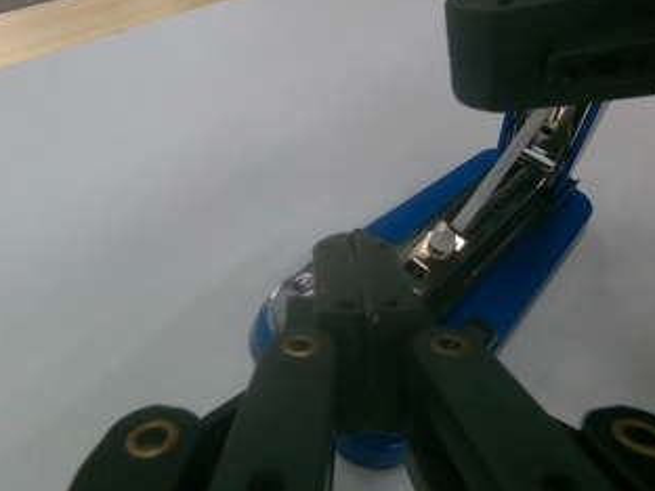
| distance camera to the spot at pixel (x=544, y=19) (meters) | 0.083 |
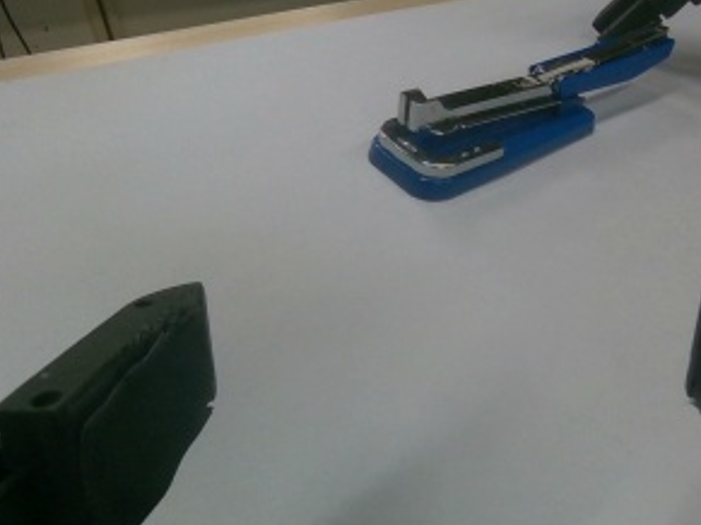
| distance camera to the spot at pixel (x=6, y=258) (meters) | 0.222 |
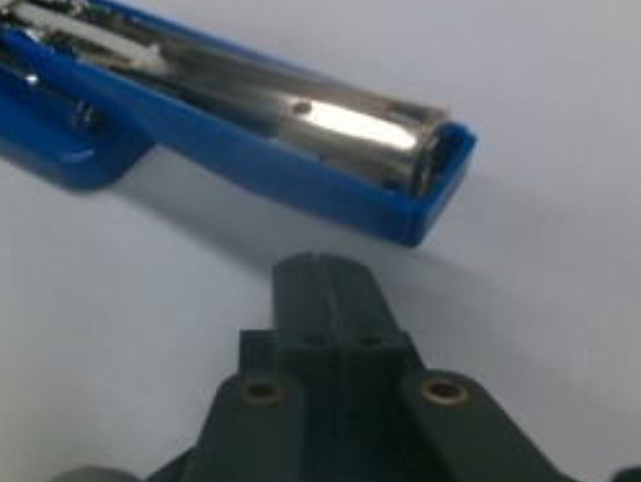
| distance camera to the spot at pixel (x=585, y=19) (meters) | 0.192 |
